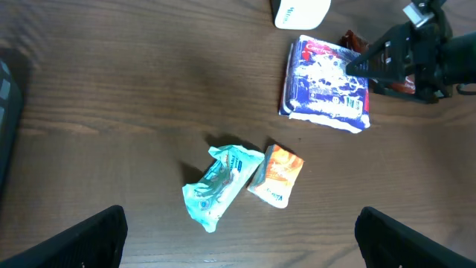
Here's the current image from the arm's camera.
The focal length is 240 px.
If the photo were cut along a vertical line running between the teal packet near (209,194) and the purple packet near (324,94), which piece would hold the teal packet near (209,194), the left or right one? Left.
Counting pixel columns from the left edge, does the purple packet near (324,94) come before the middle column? No.
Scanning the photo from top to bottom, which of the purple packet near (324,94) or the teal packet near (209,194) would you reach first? The purple packet.
